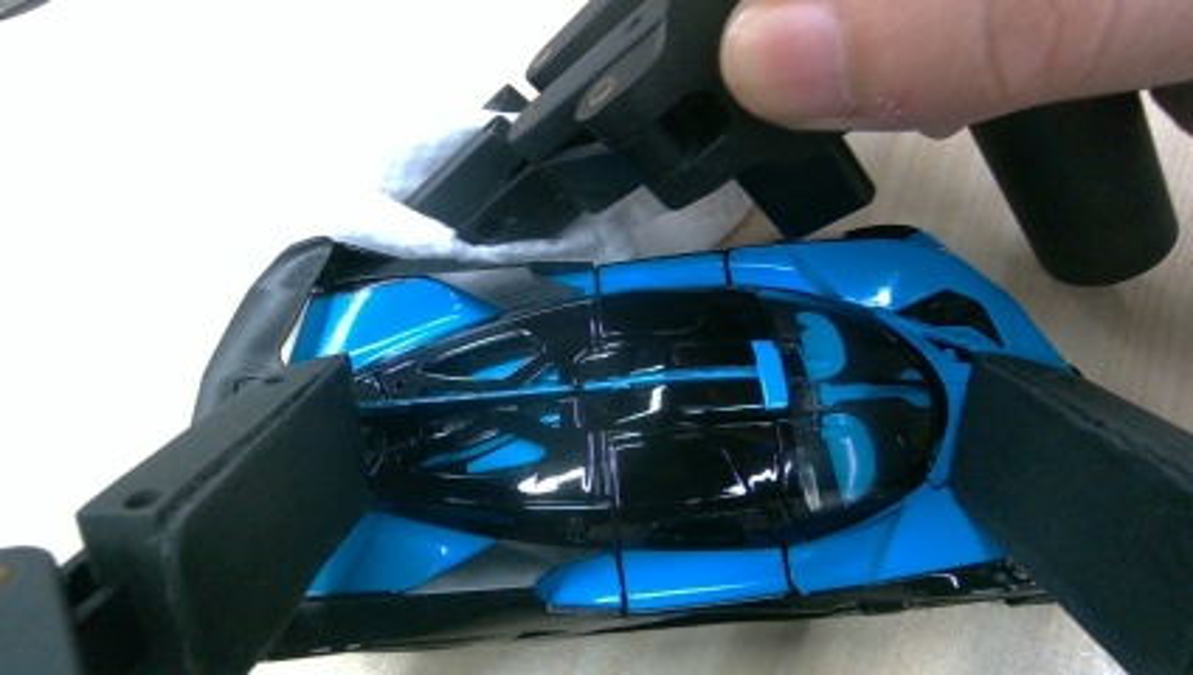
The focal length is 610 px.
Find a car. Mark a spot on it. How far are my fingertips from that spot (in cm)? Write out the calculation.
Where the fingertips would meet: at (649, 378), depth ≈ 11.4 cm
Car: at (659, 428), depth ≈ 8.7 cm
Forward = object depth − fingertip depth = 8.7 − 11.4 = -2.7 cm
Right of the fingertips ≈ -0.1 cm
Down from the fingertips ≈ 0.5 cm
Distance = √(forward² + right² + down²) = √((-2.7)² + (-0.1)² + 0.5²) = 2.7 cm
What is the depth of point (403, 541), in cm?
8.4
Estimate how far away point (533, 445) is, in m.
0.087
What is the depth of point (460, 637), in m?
0.087
